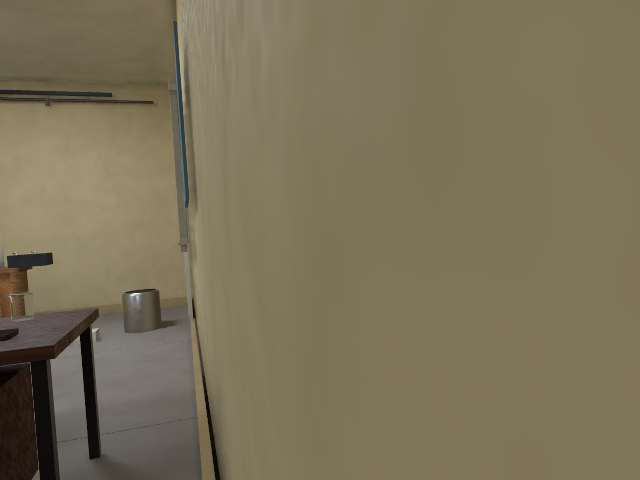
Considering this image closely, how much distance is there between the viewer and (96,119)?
22.463ft

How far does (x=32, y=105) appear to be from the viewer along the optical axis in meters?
6.59

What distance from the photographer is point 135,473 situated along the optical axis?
2.13m

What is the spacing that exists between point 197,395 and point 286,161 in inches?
106.00

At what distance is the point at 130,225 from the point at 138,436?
5080 millimetres

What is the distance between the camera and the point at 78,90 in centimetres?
676.9

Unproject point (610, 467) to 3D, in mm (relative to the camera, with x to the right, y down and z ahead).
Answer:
(63, 49, 95)

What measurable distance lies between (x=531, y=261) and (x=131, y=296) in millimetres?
5734

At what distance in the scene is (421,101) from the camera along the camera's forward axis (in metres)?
0.16

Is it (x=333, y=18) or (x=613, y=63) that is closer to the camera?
(x=613, y=63)

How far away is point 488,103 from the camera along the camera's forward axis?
12.4 cm

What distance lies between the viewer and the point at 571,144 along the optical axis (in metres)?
0.10

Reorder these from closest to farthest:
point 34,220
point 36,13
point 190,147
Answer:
point 190,147
point 36,13
point 34,220

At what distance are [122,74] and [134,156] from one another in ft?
4.03

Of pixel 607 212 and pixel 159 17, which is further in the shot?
pixel 159 17

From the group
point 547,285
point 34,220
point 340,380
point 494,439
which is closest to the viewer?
point 547,285

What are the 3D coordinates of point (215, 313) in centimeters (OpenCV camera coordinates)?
(-35.5, 25.0, 149.0)

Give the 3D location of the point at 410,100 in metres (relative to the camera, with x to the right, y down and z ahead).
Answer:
(0.034, -0.052, 0.165)

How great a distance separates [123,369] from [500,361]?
4279mm

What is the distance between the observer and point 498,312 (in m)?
0.13

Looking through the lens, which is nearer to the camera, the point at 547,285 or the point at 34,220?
the point at 547,285

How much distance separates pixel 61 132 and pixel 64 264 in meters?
2.02

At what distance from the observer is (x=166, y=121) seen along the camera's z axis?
7.15 meters
